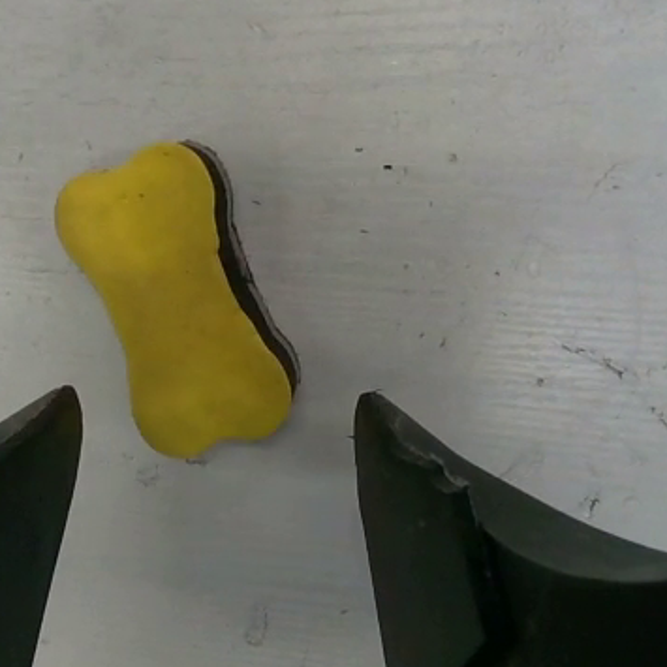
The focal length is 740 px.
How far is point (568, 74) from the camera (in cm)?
15.9
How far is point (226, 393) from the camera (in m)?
0.173
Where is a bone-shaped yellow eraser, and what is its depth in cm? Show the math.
Location: (143, 226)
Edge pixels: (125, 163), (239, 439)
Apparent size = √((239 - 125)² + (439 - 163)²) = 299 px
Real size ≈ 6.9 cm
Depth = focal length · real size / apparent size = 740 · 6.9 / 299 = 17.1 cm
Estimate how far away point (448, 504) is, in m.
0.090
